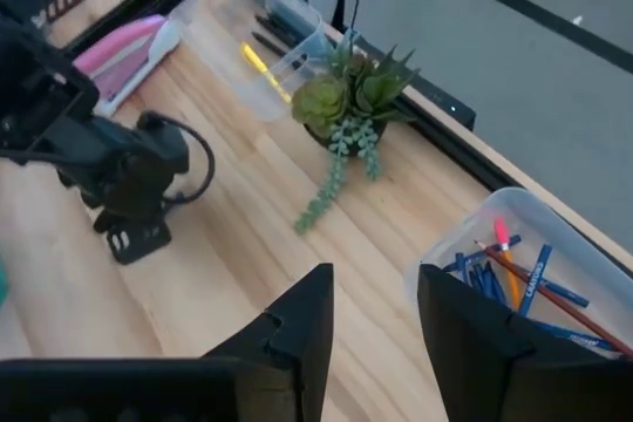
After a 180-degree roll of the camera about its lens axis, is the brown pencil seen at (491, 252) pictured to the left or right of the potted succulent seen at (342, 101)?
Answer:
left
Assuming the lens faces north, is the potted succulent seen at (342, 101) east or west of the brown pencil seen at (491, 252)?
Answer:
west
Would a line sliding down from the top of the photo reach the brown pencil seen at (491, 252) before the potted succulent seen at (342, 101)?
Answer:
no
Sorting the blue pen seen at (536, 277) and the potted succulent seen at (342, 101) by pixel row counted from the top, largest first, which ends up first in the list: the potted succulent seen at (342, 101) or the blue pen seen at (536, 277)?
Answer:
the blue pen
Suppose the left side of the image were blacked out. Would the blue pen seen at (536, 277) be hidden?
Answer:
no
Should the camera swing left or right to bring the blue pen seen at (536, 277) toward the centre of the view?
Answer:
right
